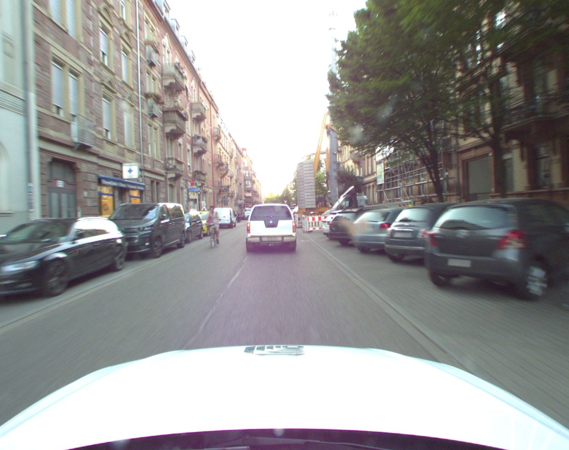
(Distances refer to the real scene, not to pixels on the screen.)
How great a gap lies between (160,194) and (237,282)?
19023 mm

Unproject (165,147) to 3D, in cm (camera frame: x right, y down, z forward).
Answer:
(-893, -570, 2640)

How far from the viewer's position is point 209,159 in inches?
1756

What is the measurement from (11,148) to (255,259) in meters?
8.21

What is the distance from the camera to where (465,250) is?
5980mm

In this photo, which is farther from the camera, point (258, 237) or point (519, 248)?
point (258, 237)

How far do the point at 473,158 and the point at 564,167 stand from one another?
728 centimetres

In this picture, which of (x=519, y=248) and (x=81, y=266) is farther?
(x=81, y=266)

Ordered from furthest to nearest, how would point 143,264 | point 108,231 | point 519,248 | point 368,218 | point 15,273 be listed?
point 368,218
point 143,264
point 108,231
point 15,273
point 519,248

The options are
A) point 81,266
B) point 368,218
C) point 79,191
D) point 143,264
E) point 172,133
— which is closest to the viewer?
point 81,266

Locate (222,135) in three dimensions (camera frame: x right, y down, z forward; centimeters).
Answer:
(-982, -1359, 5510)

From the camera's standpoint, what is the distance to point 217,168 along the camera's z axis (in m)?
50.0

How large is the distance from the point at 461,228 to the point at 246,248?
9.57m

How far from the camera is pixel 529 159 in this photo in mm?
17313

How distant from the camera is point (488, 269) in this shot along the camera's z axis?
569cm

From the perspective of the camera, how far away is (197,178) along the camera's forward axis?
118 ft

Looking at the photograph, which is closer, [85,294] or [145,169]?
[85,294]

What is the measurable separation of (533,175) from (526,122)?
8.94 feet

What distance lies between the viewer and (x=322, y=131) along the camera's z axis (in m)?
34.1

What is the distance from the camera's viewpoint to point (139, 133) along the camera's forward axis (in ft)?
69.8

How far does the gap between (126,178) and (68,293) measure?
13572mm

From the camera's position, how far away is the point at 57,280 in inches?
259

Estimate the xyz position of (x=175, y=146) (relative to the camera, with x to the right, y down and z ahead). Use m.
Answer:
(-9.00, -6.29, 28.98)
